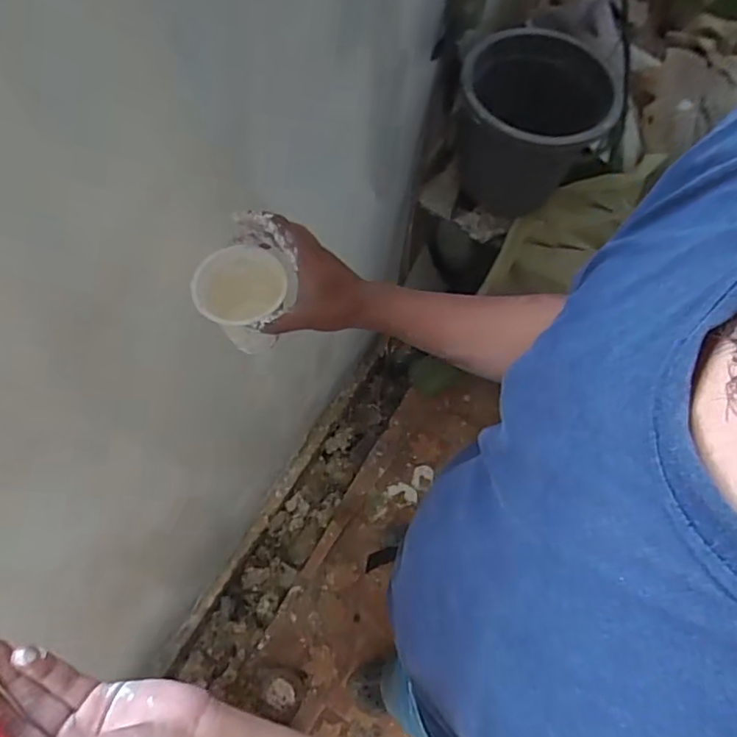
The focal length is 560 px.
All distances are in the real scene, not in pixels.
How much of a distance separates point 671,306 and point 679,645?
0.444 ft

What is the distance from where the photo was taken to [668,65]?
1373 millimetres

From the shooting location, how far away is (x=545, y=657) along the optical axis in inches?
8.77

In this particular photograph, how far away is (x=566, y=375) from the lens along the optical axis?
0.935 feet

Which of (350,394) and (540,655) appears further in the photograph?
(350,394)

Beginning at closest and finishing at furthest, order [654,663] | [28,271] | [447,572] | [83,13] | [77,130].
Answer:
[654,663] → [447,572] → [28,271] → [83,13] → [77,130]

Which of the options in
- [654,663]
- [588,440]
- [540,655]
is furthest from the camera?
[588,440]

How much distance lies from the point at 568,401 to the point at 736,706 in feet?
0.464

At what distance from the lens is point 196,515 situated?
1212 millimetres

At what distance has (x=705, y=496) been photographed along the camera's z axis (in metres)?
0.186

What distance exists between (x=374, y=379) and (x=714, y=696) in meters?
1.614

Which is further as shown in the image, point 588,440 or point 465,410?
point 465,410

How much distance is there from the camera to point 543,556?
25.0 cm

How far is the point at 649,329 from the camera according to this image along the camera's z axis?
0.246m

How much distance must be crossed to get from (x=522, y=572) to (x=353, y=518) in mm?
1275

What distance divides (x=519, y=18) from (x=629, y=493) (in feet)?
4.821

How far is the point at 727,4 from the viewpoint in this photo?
3.400 ft

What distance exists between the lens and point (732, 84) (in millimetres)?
1342

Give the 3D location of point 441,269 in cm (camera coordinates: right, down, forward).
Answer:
(21.4, -28.9, 164.5)

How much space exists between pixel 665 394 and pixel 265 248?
0.429m

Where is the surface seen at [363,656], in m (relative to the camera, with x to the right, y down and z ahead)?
(-0.011, 0.658, 1.285)

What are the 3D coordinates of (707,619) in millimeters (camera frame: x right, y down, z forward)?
(105, 78, 174)
